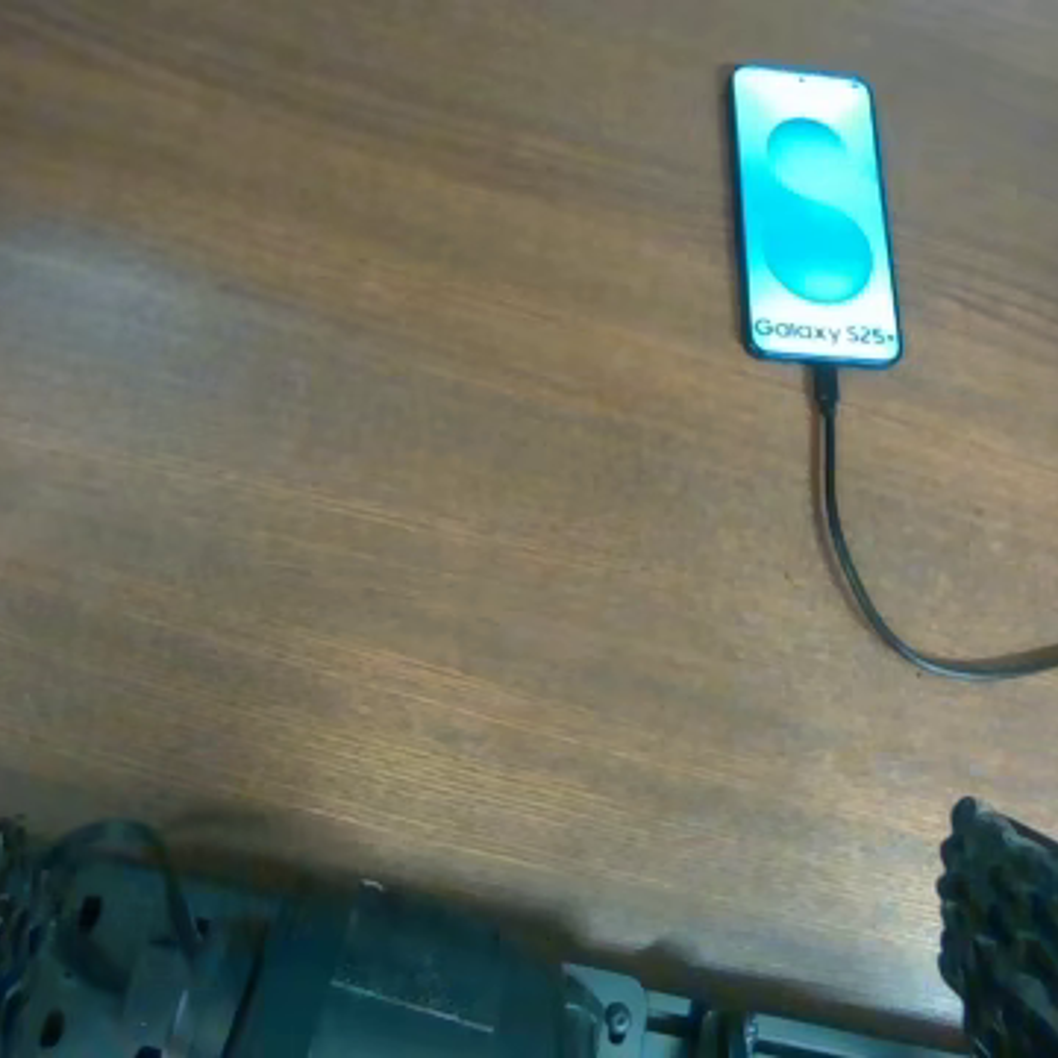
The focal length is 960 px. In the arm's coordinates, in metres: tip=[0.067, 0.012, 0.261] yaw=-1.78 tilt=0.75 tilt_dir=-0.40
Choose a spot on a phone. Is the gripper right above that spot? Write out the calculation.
Phone: pixel (809, 186)
Going straight down, the gripper lands at: (373, 821)
Error right in the image ≈ 0.194 m
Error up in the image ≈ 0.294 m
Image right, in the arm's axes = (cos(yaw), sin(yaw)) = (cos(-1.78), sin(-1.78)) = (-0.208, -0.978)
Image up, in the arm's axes = (-sin(yaw), cos(yaw)) = (0.978, -0.208)
Move = error right · image right + error up · image up = 0.194 · (-0.208, -0.978) + 0.294 · (0.978, -0.208) = (0.247, -0.251) m
New position = tip + move = (0.067, 0.012) + (0.247, -0.251) = (0.314, -0.239) m
Distance to move = √(0.247² + (-0.251)²) = 0.352 m
Lined up (within 0.02 m)? 0.352 ≥ 0.02, so no
